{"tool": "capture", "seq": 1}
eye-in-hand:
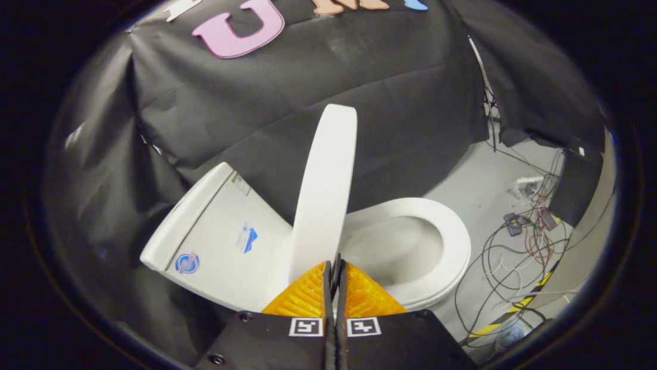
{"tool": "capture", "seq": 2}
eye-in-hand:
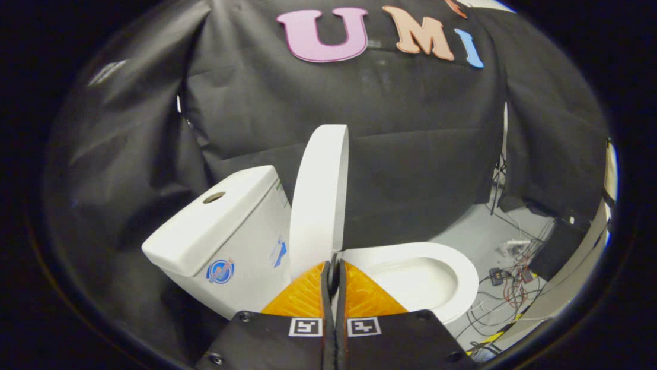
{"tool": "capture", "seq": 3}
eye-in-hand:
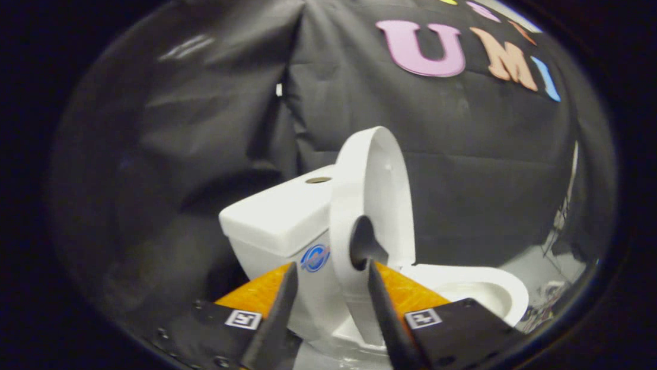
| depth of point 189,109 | 28.7cm |
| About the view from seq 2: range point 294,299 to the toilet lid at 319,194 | 7.8cm |
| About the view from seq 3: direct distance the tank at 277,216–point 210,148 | 24.1cm |
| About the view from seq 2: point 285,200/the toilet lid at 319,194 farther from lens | point 285,200 |
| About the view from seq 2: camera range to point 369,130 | 67.4cm |
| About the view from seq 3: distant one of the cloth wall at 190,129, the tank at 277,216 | the cloth wall |
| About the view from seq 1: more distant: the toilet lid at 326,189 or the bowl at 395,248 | the bowl |
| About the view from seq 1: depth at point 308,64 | 55.1cm |
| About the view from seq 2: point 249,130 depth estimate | 59.9cm |
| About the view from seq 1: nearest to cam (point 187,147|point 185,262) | point 185,262 |
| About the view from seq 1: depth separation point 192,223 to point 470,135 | 56.8cm |
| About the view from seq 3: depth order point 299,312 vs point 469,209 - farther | point 469,209 |
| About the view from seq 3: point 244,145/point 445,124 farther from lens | point 445,124 |
